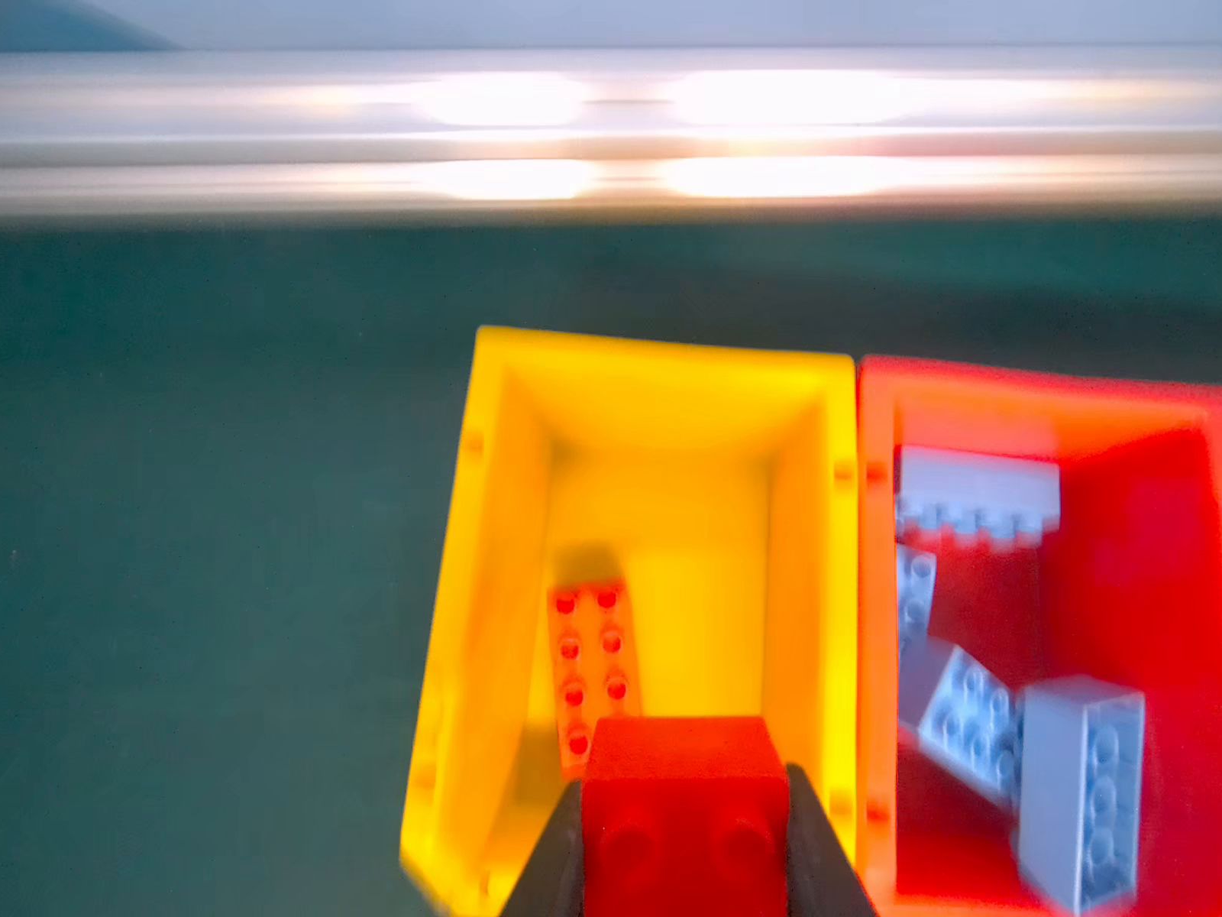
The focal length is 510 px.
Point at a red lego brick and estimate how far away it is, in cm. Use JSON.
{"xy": [687, 800], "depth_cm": 6.8}
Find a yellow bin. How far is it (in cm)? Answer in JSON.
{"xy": [661, 466], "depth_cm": 23.2}
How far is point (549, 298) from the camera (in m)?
0.251
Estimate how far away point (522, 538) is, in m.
0.192
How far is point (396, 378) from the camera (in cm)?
24.1
